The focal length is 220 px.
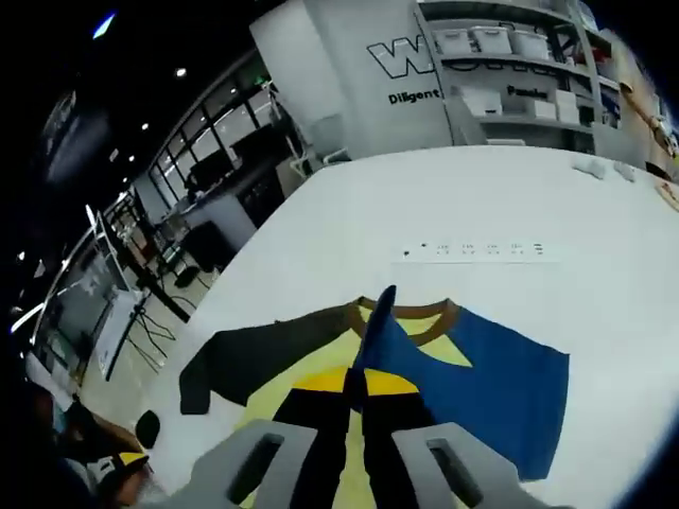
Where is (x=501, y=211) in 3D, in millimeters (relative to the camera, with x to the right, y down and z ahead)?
(291, -104, 358)

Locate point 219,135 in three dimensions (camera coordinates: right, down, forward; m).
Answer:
(-2.333, -2.283, 2.925)

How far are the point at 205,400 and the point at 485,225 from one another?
0.57 meters

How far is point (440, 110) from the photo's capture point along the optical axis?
1745 mm

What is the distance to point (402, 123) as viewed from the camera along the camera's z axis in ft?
6.49

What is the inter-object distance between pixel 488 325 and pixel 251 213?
6.759 ft

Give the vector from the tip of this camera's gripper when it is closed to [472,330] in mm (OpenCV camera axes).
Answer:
(128, 20, 96)

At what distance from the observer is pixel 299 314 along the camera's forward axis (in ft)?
1.12

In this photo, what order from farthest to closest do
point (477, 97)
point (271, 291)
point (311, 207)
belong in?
point (477, 97)
point (311, 207)
point (271, 291)

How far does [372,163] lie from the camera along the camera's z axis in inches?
30.40

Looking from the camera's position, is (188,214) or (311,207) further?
(188,214)

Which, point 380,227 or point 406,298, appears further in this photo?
point 380,227

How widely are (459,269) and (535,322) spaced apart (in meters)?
0.14

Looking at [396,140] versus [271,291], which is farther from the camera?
[396,140]

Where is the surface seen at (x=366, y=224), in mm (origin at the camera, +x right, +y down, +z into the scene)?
(31, -87, 470)

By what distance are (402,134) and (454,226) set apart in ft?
7.14

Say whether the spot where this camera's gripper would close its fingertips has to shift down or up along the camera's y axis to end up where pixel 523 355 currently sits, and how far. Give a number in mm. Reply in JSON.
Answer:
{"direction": "down", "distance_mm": 43}

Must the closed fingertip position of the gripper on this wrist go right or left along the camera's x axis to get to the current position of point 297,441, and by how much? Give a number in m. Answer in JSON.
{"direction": "left", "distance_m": 0.027}

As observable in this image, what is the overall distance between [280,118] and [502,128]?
228.0 cm

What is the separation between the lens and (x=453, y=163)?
57.7 centimetres

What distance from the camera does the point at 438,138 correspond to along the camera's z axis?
6.429ft

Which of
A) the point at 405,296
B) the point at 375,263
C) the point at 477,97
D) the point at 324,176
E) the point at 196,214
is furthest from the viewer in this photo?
the point at 196,214

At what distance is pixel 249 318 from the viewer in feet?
1.22

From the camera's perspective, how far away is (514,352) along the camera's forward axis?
18.3 cm

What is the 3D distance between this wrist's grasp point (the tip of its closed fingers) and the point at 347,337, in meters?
0.15

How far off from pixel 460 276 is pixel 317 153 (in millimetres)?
2125

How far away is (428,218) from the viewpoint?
414 millimetres
